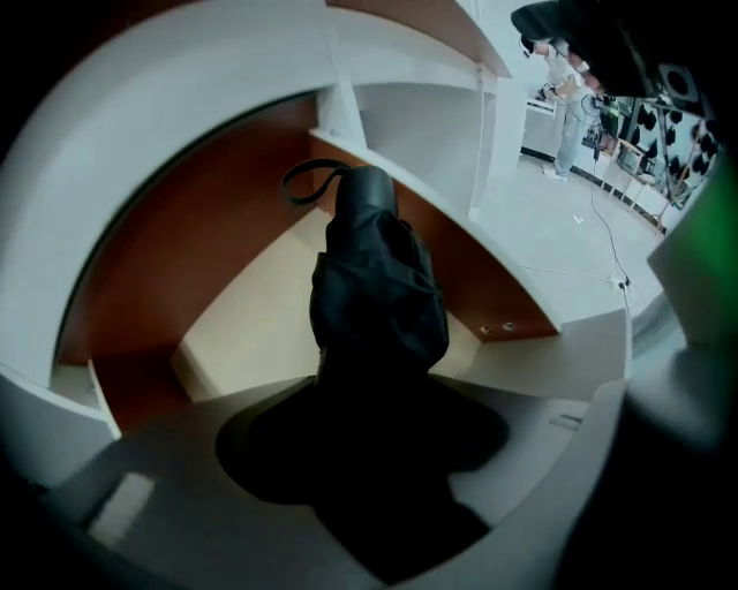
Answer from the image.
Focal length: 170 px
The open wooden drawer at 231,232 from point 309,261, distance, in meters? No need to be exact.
Just about 0.09 meters.
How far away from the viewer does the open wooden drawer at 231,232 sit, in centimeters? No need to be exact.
Looks like 13 centimeters.
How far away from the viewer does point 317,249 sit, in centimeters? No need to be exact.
Maybe 20 centimeters.
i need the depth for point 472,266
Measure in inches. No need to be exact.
5 inches, roughly.
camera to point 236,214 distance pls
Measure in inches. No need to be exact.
It's 5 inches away.
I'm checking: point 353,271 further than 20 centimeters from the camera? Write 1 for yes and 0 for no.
0
